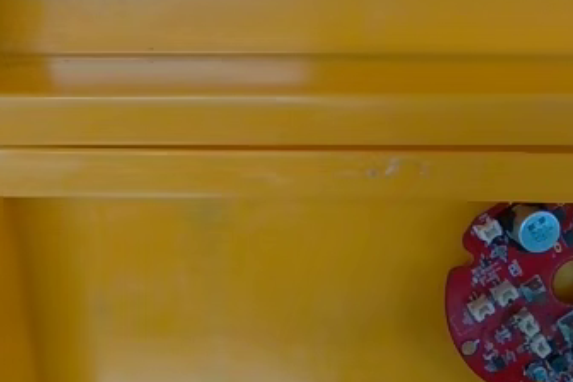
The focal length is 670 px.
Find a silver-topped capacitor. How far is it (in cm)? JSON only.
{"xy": [532, 227], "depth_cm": 24.2}
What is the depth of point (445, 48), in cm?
24.5
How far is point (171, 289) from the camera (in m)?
0.275
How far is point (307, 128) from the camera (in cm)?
19.2
